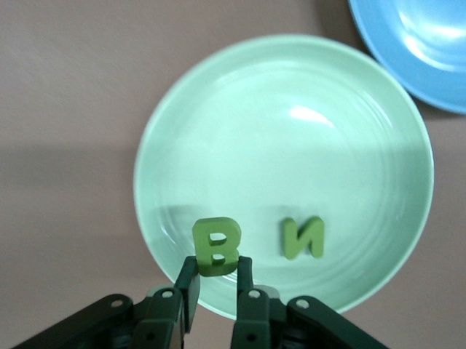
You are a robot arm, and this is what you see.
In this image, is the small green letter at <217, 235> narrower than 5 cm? yes
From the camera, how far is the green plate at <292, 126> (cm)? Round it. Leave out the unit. 20
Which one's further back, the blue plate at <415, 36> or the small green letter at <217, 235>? blue plate
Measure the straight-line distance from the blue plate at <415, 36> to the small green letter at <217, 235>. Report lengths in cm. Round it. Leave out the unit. 18
